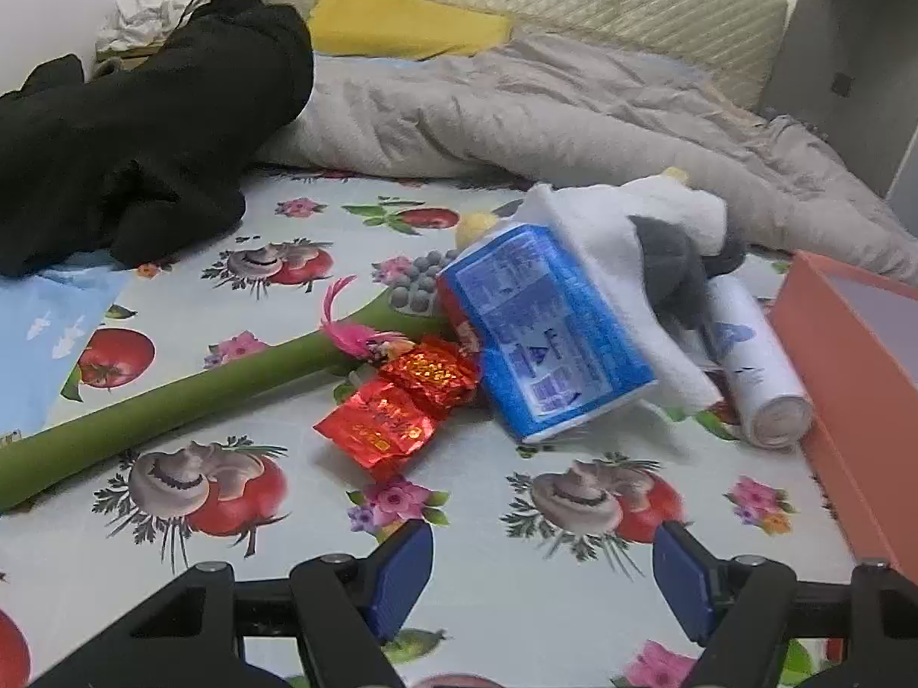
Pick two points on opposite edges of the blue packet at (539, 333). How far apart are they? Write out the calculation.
Actual span ≈ 14.4 cm
Opposite edges: (484, 243), (591, 417)
Span in the image = √((591 − 484)² + (417 − 243)²) = 204 px
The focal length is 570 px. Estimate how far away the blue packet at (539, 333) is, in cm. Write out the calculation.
Depth = focal length × actual span / span in the image = 570 × 14.4 / 204 = 40.2 cm
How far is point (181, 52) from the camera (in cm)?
43.3
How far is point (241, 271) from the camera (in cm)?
46.6
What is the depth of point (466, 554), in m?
0.31
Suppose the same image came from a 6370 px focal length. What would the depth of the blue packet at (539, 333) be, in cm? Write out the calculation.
Depth = focal length × actual span / span in the image = 6370 × 14.4 / 204 = 449.6 cm
